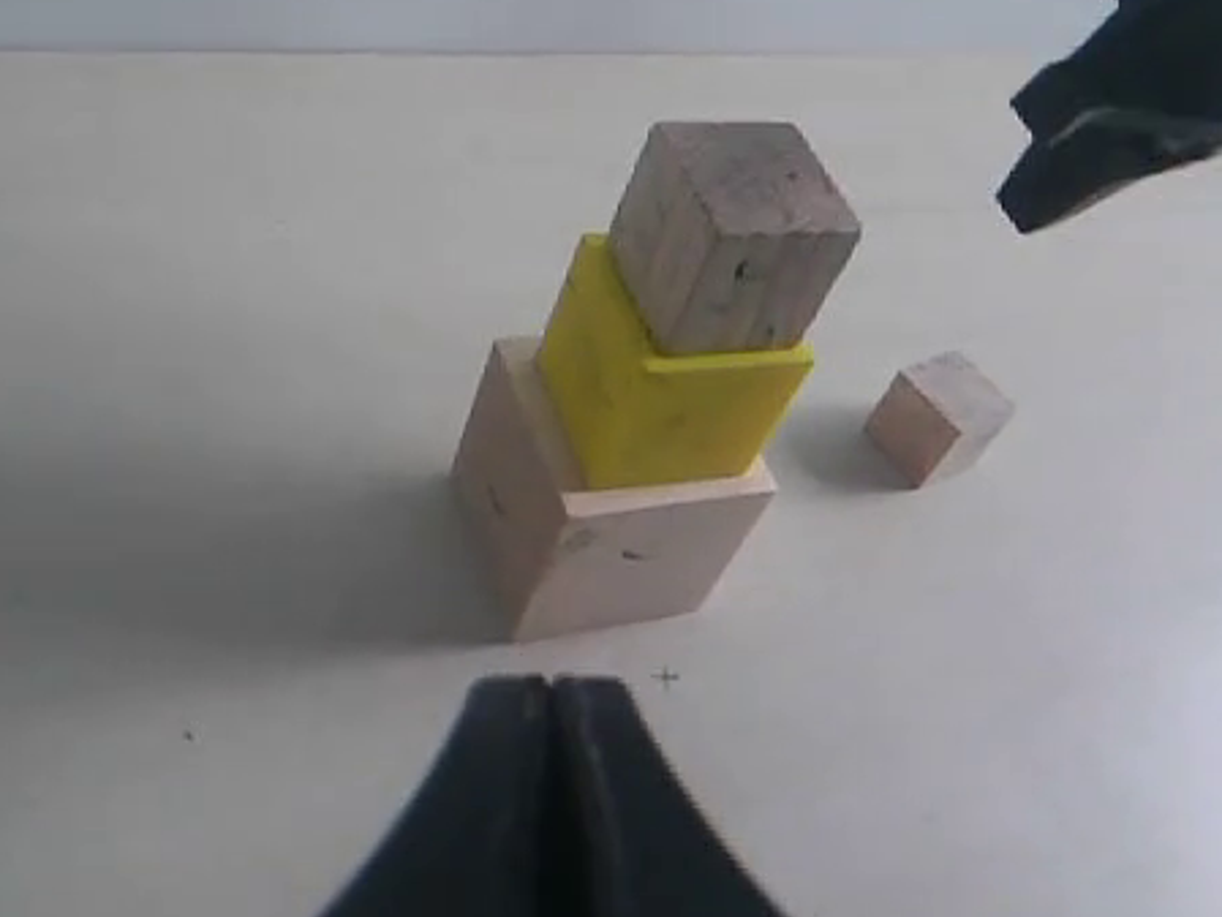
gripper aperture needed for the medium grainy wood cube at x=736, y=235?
7.5 centimeters
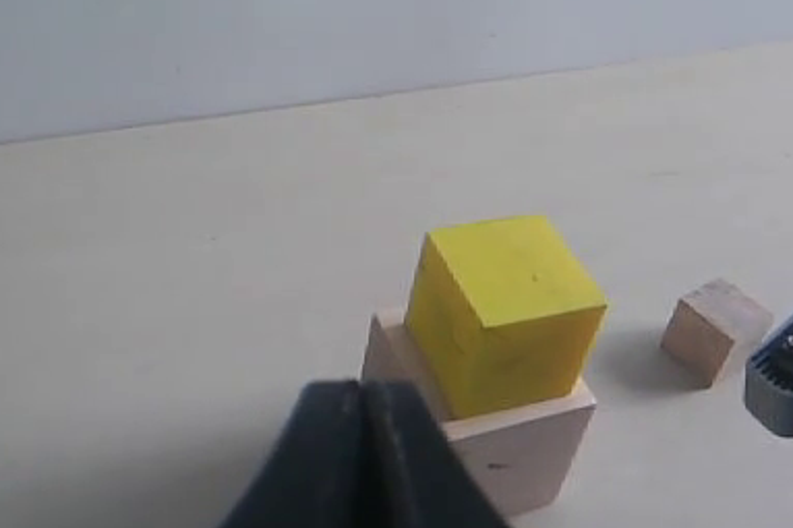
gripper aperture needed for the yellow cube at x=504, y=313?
9.0 centimeters
